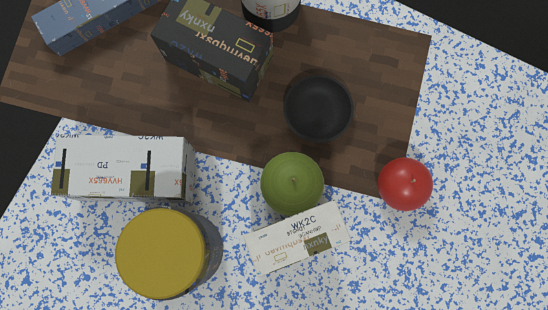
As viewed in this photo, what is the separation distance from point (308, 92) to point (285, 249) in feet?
0.825

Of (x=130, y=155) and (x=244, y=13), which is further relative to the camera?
(x=244, y=13)

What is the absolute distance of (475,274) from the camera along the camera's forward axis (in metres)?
0.585

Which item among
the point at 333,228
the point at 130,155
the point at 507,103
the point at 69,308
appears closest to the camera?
the point at 333,228

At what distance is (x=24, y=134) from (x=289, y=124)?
1080mm

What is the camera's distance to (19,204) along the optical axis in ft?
1.964

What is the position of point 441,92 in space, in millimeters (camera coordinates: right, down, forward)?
(211, -79, 623)

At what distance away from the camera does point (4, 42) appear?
1443 mm

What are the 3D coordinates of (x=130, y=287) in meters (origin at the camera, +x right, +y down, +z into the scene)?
(-0.127, 0.117, 0.440)

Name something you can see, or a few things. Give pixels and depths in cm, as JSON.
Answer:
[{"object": "box", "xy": [214, 45], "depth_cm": 54.6}, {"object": "jar", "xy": [167, 252], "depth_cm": 44.5}, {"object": "bowl", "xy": [318, 108], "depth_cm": 61.4}]

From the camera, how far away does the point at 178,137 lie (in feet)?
1.739

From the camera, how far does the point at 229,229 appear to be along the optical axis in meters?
0.594

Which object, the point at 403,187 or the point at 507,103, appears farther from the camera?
the point at 507,103

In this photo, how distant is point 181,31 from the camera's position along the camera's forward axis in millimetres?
548

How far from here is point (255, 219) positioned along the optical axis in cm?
59.6

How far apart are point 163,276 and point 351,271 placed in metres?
0.240

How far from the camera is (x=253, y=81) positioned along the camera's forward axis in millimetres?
578

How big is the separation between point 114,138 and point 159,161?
56 mm
